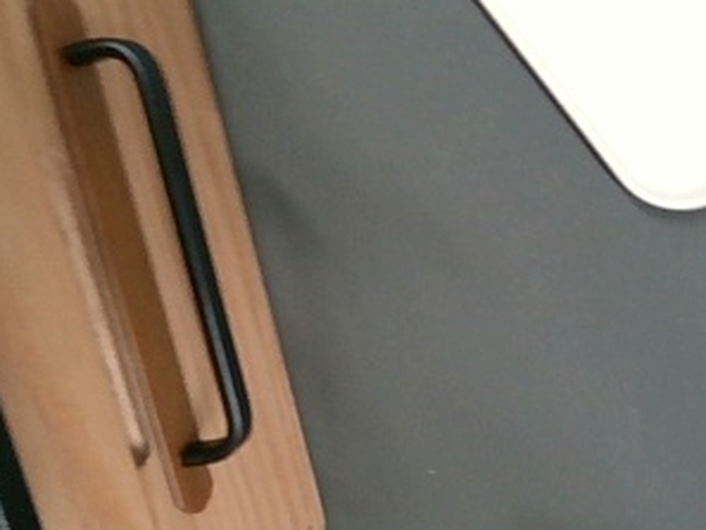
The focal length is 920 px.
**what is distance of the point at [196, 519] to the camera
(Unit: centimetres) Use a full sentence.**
Seen from the camera, the point at [196, 519] lies at a depth of 38.0 centimetres.

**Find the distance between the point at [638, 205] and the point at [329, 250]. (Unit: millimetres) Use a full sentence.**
The distance separating the point at [638, 205] and the point at [329, 250] is roughly 158 millimetres.

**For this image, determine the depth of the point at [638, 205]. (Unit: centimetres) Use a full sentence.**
Seen from the camera, the point at [638, 205] lies at a depth of 43.7 centimetres.

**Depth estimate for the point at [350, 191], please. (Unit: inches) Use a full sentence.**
Along the camera's viewing axis, the point at [350, 191] is 18.7 inches out.

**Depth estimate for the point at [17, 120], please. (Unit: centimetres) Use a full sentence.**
The camera is separated from the point at [17, 120] by 32.0 centimetres.

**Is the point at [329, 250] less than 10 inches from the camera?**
nope

